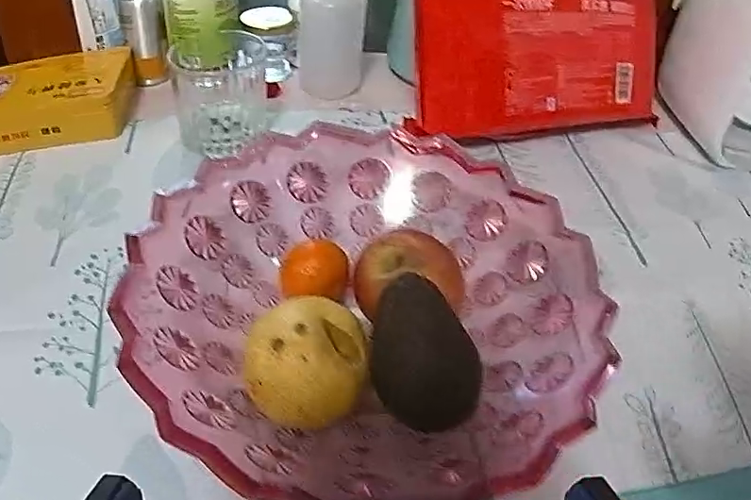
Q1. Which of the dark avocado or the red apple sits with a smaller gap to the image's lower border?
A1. The dark avocado

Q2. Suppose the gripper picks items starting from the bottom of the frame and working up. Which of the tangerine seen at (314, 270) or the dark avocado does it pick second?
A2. The tangerine

